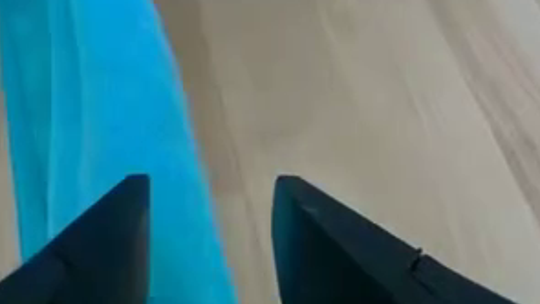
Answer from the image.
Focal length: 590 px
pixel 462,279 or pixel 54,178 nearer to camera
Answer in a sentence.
Pixel 462,279 is the nearer one.
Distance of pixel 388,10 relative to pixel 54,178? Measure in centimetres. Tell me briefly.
15.2 cm or so.
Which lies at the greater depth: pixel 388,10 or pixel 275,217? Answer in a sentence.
Pixel 388,10 is deeper.
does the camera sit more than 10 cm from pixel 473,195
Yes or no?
Yes
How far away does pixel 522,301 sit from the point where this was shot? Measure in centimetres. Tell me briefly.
20.6 cm.
